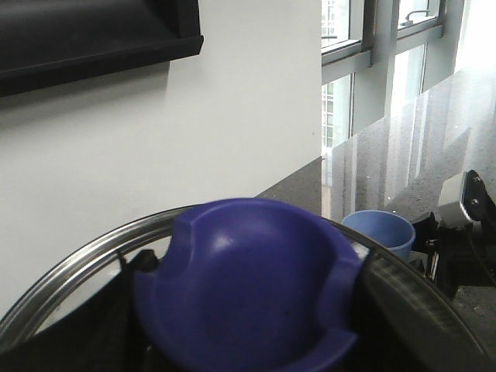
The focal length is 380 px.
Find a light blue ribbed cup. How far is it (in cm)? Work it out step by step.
Location: (383, 226)
Opposite edges: (356, 211), (412, 243)
Apparent size = √((412 − 356)² + (243 − 211)²) = 64 px
Real size ≈ 8.2 cm
Distance from the camera = focal length × real size ÷ apparent size = 380 × 8.2 ÷ 64 = 48.7 cm
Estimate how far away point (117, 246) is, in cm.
17.6
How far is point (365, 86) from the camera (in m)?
1.739
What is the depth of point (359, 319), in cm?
9.5
